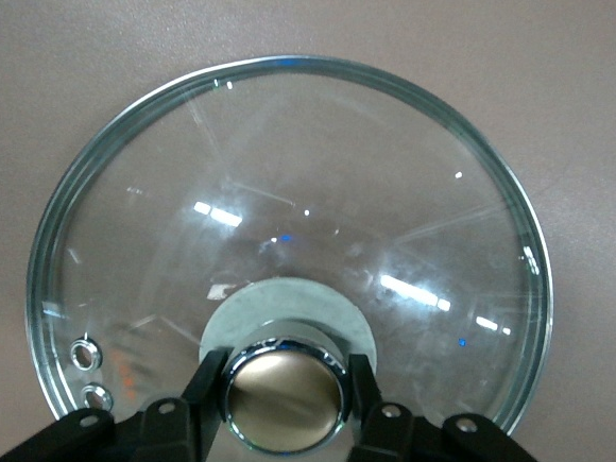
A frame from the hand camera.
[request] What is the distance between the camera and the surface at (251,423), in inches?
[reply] I'd say 5.1in.
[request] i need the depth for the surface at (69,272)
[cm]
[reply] Its depth is about 18.3cm.
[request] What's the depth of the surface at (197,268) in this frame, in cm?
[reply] 18.1cm, roughly.
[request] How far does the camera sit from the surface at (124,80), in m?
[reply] Close to 0.176m.
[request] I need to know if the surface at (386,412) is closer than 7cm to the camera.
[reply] No
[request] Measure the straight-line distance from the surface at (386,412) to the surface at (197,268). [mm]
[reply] That's roughly 103mm.
